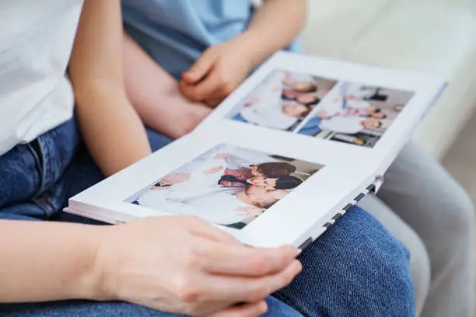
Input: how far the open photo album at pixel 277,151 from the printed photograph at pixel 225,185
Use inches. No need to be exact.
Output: About 3 inches apart.
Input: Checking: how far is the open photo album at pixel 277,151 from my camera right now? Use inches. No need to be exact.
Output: The open photo album at pixel 277,151 sits about 34 inches away.
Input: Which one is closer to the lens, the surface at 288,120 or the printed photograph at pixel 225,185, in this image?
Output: the printed photograph at pixel 225,185
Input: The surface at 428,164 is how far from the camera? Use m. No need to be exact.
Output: It's about 1.09 metres away.
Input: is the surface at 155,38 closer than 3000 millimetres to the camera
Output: Yes.
